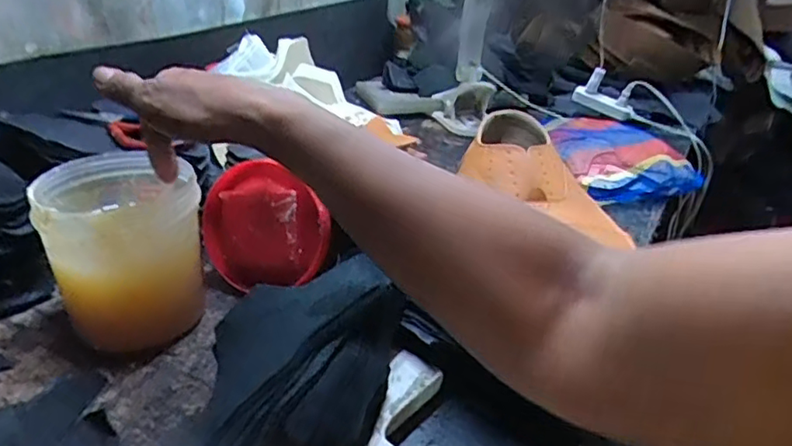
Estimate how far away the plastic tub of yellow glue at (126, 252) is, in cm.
49.4
